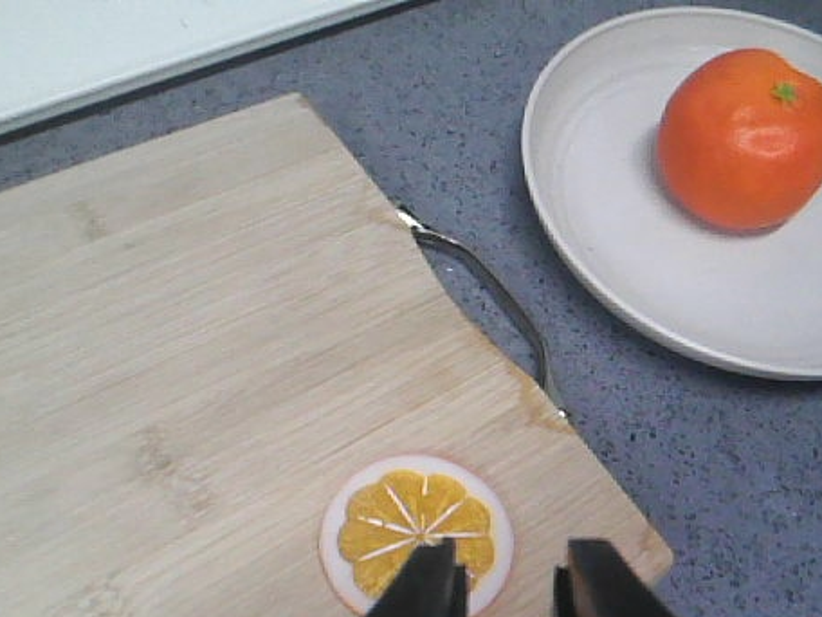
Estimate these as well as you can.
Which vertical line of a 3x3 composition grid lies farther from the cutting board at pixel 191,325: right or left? Right.
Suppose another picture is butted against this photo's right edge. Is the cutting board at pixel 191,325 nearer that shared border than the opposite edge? No.
